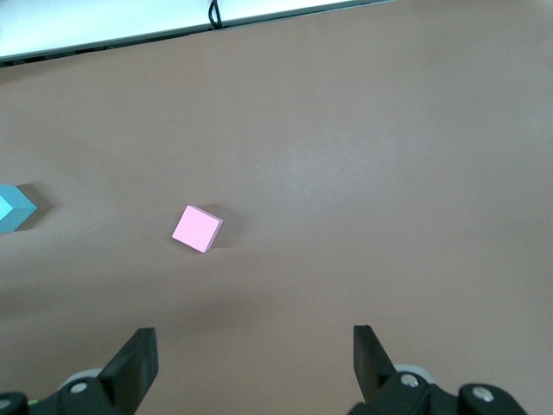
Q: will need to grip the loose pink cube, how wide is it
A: The loose pink cube: about 6.6 centimetres.
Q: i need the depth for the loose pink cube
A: The depth is 55.7 centimetres.
